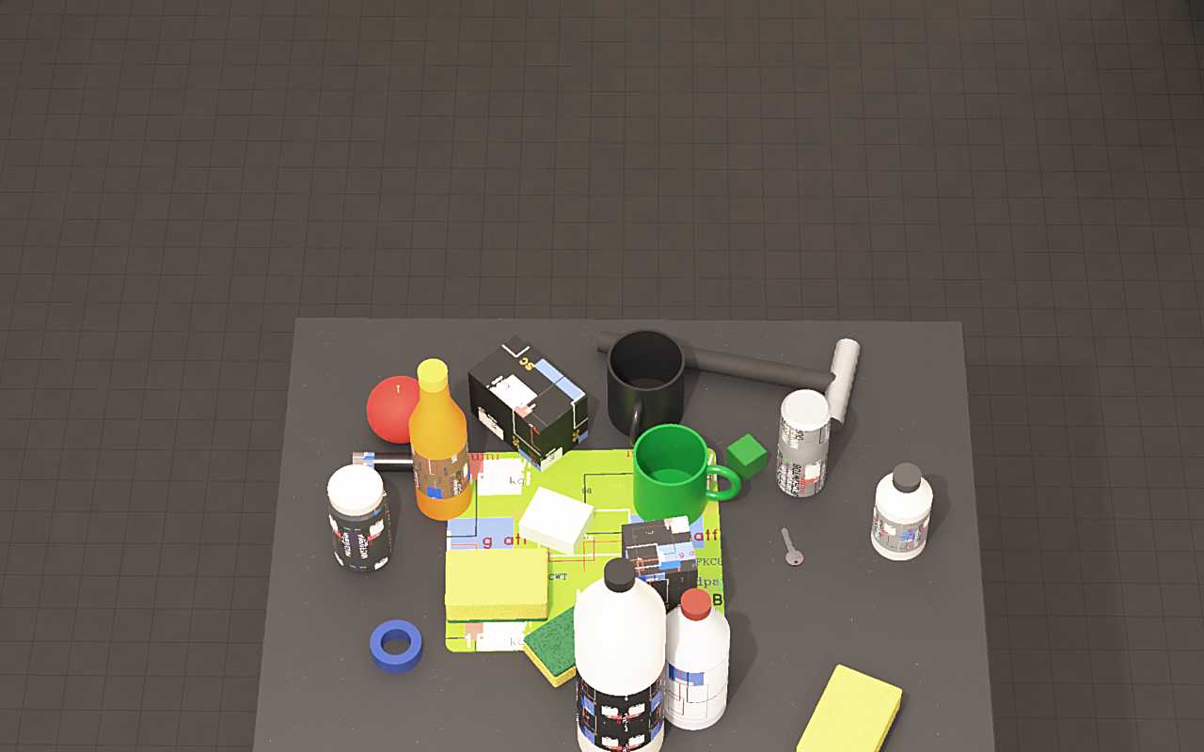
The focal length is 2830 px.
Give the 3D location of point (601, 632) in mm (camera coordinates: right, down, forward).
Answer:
(0, 243, 2686)

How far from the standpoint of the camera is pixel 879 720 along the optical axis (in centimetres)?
286.6

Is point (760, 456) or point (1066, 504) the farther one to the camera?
point (1066, 504)

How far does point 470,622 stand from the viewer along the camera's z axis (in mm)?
2980

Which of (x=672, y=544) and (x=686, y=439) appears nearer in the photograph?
(x=672, y=544)

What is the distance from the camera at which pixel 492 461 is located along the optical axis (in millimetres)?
3105

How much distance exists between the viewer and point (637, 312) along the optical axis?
4.277m

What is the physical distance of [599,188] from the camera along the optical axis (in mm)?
4423

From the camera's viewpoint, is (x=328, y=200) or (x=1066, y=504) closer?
(x=1066, y=504)

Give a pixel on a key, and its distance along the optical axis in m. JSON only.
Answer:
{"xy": [791, 553], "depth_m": 3.030}

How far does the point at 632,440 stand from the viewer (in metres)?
3.060

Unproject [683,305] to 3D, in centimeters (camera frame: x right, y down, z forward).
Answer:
(12.3, -10.6, 428.4)

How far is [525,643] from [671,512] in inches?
8.55

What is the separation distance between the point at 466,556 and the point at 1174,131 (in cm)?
191.7

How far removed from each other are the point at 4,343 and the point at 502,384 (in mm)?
1423

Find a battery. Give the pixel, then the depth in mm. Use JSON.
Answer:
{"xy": [385, 461], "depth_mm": 3085}

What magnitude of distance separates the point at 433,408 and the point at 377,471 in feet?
0.660

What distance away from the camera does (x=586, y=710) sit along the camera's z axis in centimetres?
280.8

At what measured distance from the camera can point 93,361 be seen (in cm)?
423.1
